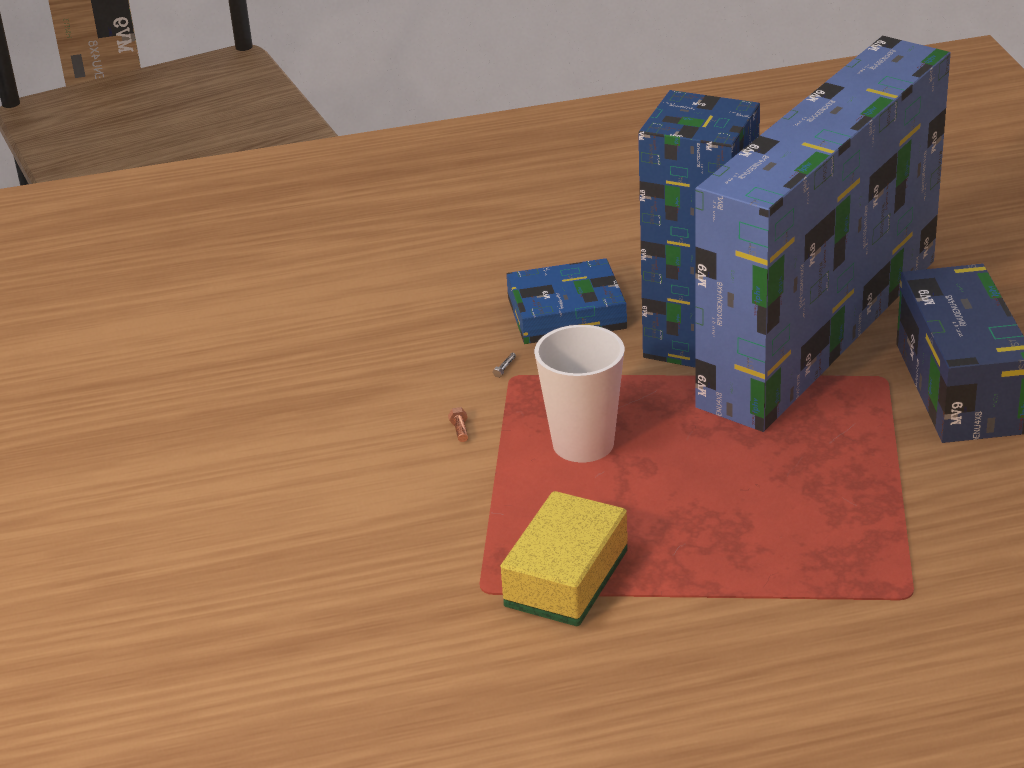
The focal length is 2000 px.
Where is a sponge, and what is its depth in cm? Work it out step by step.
Pixel: (564, 558)
Endpoints: (529, 613), (599, 502)
Apparent span = sqrt((599 - 529)^2 + (613 - 502)^2) = 131 px
Real span ≈ 9.3 cm
Distance from the camera = focal length * real span / apparent span = 2000 * 9.3 / 131 = 142.0 cm
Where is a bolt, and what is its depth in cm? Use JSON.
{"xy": [459, 422], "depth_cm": 151.9}
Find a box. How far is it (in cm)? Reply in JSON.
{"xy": [816, 229], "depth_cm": 146.4}
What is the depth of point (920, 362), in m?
1.52
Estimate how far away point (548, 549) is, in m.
1.35
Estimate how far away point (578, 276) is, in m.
1.65
